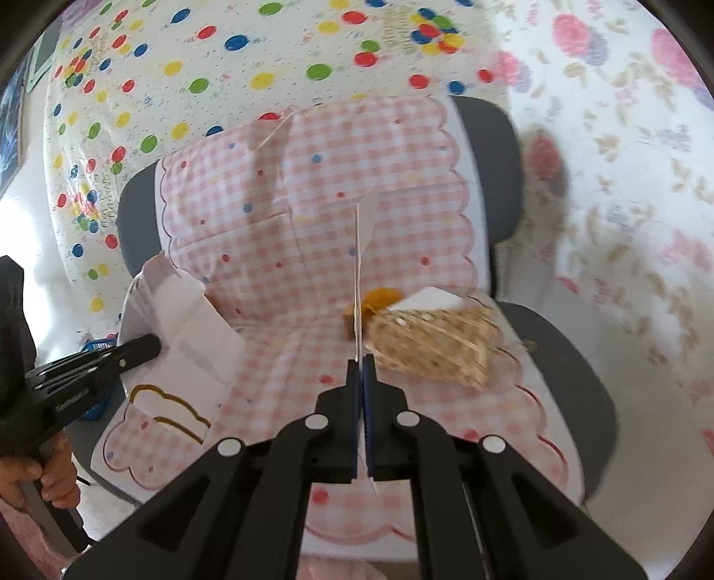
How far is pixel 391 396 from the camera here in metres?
0.09

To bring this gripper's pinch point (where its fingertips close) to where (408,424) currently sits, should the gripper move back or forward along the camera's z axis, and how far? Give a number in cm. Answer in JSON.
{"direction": "back", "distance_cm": 5.5}

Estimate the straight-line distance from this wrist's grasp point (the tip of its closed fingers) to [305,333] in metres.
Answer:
0.28

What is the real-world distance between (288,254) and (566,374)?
1.448 ft

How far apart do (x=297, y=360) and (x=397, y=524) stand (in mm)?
234

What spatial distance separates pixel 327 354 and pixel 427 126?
376 mm

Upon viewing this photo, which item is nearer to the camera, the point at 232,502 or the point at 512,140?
the point at 232,502

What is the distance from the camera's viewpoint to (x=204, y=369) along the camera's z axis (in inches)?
7.60

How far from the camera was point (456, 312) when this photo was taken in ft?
0.87

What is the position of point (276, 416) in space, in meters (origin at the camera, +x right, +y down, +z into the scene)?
(-0.085, 0.121, 0.266)

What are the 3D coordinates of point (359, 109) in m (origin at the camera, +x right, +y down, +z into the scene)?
(0.006, -0.312, 0.368)

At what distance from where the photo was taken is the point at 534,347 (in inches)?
11.84

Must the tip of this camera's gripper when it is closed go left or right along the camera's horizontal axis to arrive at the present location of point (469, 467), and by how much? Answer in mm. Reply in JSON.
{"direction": "right", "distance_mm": 31}

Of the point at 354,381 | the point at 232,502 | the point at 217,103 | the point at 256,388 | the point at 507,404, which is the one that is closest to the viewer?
the point at 232,502

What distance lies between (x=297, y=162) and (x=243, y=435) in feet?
1.26

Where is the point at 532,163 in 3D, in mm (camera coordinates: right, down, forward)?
(428, -334, 505)

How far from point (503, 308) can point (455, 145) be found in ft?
0.88

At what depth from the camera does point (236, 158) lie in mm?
376

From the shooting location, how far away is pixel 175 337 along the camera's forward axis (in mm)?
179

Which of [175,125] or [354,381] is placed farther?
[175,125]

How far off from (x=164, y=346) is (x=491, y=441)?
21.8 centimetres

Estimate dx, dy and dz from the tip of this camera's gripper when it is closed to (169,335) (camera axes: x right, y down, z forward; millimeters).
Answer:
(-144, -10, 45)

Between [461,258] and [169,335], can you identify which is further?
[461,258]

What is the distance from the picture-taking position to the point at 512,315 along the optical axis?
0.37 m

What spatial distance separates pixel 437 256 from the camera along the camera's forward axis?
429 millimetres

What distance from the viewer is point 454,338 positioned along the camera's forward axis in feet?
0.81

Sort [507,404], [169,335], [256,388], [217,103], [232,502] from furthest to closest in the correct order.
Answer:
[217,103] > [256,388] > [507,404] > [169,335] > [232,502]
